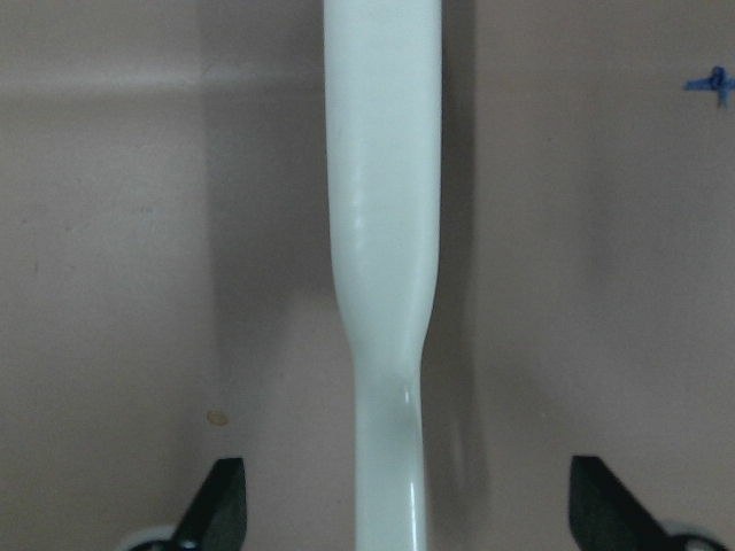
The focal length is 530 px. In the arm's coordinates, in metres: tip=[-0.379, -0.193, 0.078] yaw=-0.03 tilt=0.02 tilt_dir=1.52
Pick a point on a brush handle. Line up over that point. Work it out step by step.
Brush handle: pixel (381, 43)
Spot straight below the gripper: (406, 432)
Gap right in the image ≈ -0.007 m
Gap up in the image ≈ 0.133 m
Image right, in the arm's axes = (cos(yaw), sin(yaw)) = (cos(-0.03), sin(-0.03)) = (1.000, -0.030)
Image up, in the arm's axes = (-sin(yaw), cos(yaw)) = (0.030, 1.000)
Move = gap right × image right + gap up × image up = -0.007 × (1.000, -0.030) + 0.133 × (0.030, 1.000) = (-0.003, 0.133) m
Goal = tip + move = (-0.379, -0.193) + (-0.003, 0.133) = (-0.382, -0.060) m
Length of the move = √((-0.003)² + 0.133²) = 0.133 m
Lined up already (within 0.02 m)? 0.133 ≥ 0.02, so no
